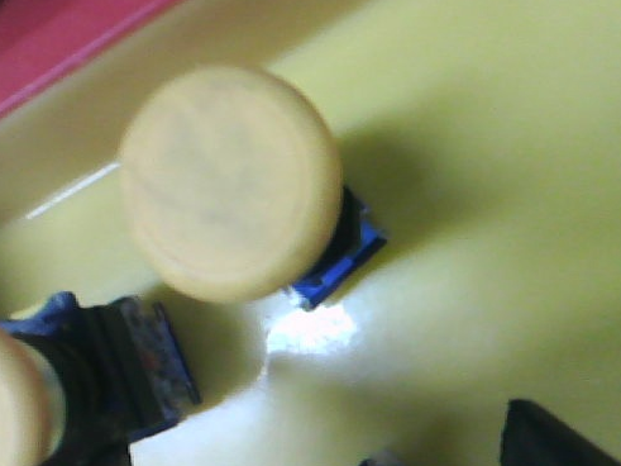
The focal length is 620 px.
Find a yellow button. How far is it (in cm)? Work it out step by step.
Position in the image: (233, 166)
Edges: (230, 67), (230, 300)
Apparent size = 300 − 67 = 233 px
Real size ≈ 3.8 cm
Distance from the camera = focal length × real size / apparent size = 620 × 3.8 / 233 = 10.1 cm
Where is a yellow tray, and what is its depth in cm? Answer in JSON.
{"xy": [528, 141], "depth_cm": 16.6}
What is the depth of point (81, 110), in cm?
16.9
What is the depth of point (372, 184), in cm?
17.4
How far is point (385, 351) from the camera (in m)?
0.173
